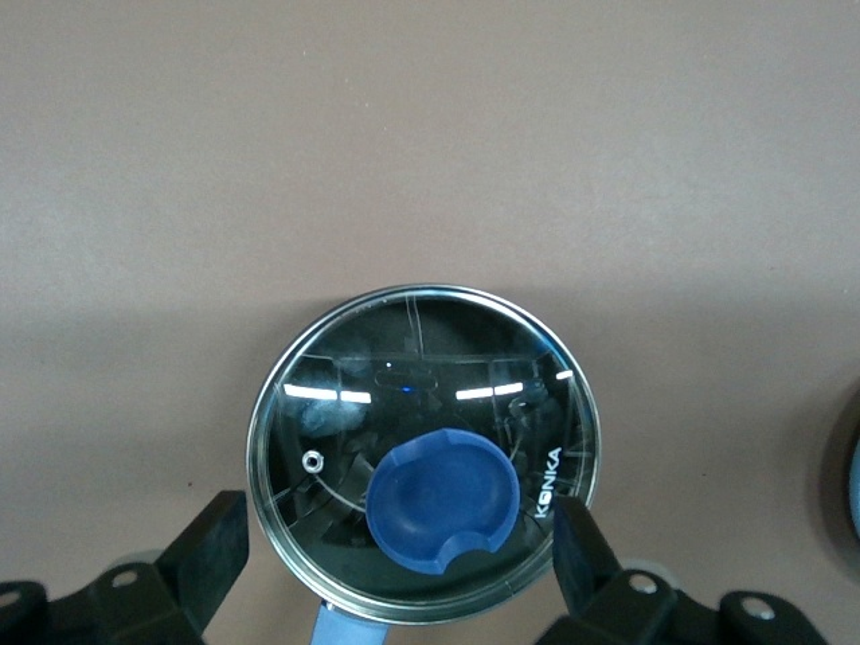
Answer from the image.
(1) Which direction, left or right, aligns the end effector with the blue knob at pixel [444, 504]?
Solution: Right
(2) Forward distance along the gripper's axis, fingertips to the blue knob at pixel [444, 504]?
Solution: 45 mm
